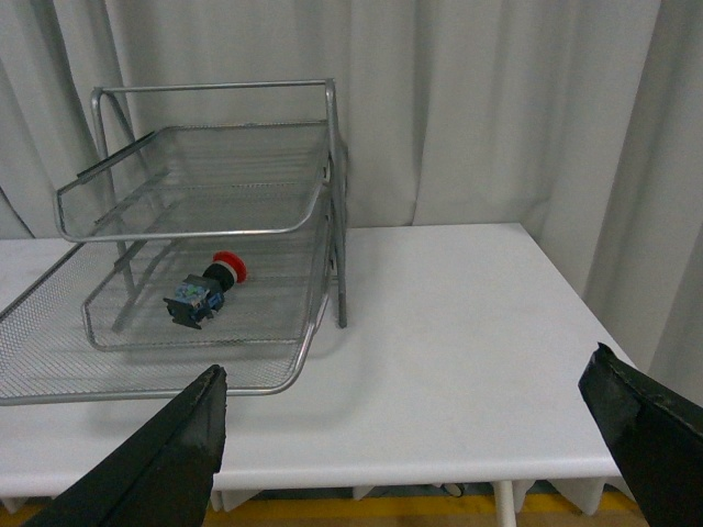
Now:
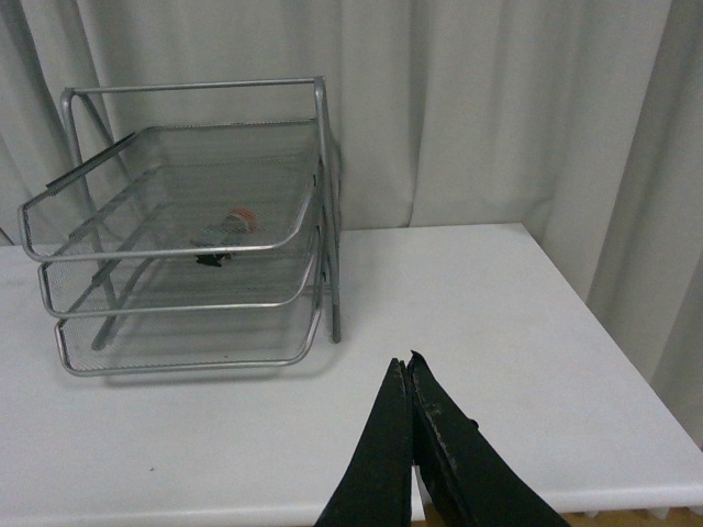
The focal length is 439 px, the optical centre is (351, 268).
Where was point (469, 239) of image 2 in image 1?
[469, 237]
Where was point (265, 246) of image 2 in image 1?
[279, 230]
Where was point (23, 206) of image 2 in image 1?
[57, 192]
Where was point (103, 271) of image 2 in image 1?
[125, 258]
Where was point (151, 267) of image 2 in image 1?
[166, 258]
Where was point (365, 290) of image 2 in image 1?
[369, 281]
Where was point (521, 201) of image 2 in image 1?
[519, 201]
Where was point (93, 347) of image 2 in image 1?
[114, 328]
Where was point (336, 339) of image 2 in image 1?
[342, 325]
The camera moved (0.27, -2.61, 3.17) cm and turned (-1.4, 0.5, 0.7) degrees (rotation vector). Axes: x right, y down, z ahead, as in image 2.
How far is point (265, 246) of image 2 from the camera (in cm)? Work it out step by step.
In image 1: (279, 230)
Lens distortion: small
With the camera's turn undone = (279, 230) rotated by (1.4, -0.5, -0.7) degrees = (274, 220)
Shift in y = 220 - 246 = -26 px
Pixels from centre = 220 - 268 = -48 px
Depth = (focal length · move down - pixels from centre · move ahead) / shift = (439 · (-2.61) - (-48) · 3.17) / (-26) = (-1145.79 - (-152.16)) / (-26) = -993.63 / (-26) = 38.2 cm
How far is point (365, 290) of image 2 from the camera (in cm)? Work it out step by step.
In image 1: (369, 281)
Lens distortion: small
With the camera's turn undone = (369, 281) rotated by (1.4, -0.5, -0.7) degrees = (365, 270)
Shift in y = 270 - 290 = -20 px
Pixels from centre = 270 - 268 = 2 px
Depth = (focal length · move down - pixels from centre · move ahead) / shift = (439 · (-2.61) - 2 · 3.17) / (-20) = (-1145.79 - 6.34) / (-20) = -1152.13 / (-20) = 57.6 cm
